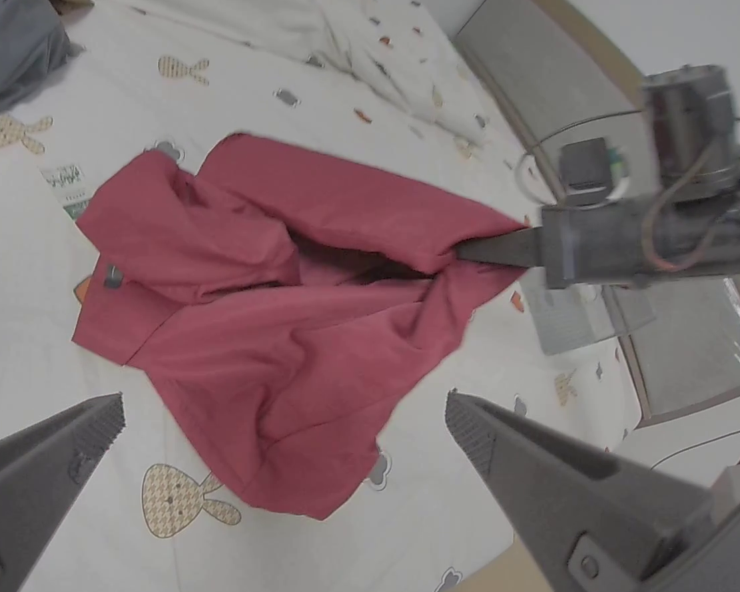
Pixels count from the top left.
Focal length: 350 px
I want to know how far point (467, 63) is from the camera. Use a full sentence.
Answer:
The z-distance from the camera to point (467, 63) is 118.1 cm.
Estimate the distance between the camera and point (80, 194). Use a full sentence.
Answer:
The camera sees point (80, 194) at a depth of 24.8 cm.
Which one is farther, camera-wise: point (172, 459) or point (511, 162)? Use a full sentence.
Answer:
Out of point (172, 459) and point (511, 162), the one further from the camera is point (511, 162).
Between point (60, 208) and point (82, 107), which is further from where the shot was taken? Use a full sentence.
Answer:
Of point (82, 107) and point (60, 208), the more remote from the camera is point (82, 107).
distance from camera to point (153, 396)? Use a full sentence.
Answer:
The camera sees point (153, 396) at a depth of 24.7 cm.
In three-dimensional space, how far apart are point (467, 63) and point (511, 162)? Use a full sentence.
Answer:
The vector from point (467, 63) to point (511, 162) has a length of 60.6 cm.
What is the direct line distance between point (80, 194) and point (153, 396)? Use a full sentence.
Answer:
distance from point (80, 194) to point (153, 396) is roughly 21.0 cm
